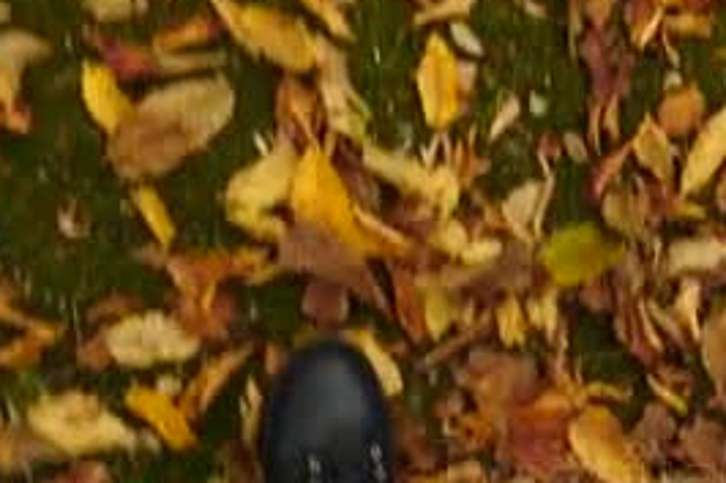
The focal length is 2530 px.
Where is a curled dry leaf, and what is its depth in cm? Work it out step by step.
Location: (170, 126)
Endpoints: (113, 167), (233, 88)
Size in the image = √((233 - 113)² + (167 - 88)²) = 144 px
Real size ≈ 11.4 cm
Depth = focal length × real size / size in the image = 2530 × 11.4 / 144 = 200.3 cm
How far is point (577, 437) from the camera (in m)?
2.045
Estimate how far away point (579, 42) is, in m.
2.078
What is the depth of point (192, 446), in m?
2.000
